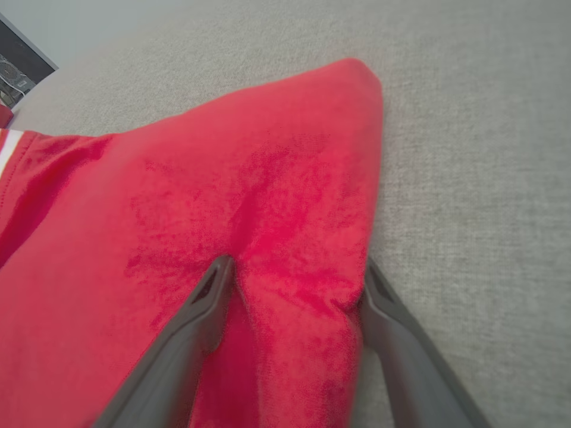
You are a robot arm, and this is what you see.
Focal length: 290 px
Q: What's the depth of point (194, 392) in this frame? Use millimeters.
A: 69 millimeters.
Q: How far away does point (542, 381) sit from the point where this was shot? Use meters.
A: 0.061 meters.
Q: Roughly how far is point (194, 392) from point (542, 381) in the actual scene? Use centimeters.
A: 8.2 centimeters.
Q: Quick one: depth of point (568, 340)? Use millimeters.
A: 62 millimeters.
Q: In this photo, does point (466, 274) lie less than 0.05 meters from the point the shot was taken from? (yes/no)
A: No.
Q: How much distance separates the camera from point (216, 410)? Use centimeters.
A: 7.9 centimeters.
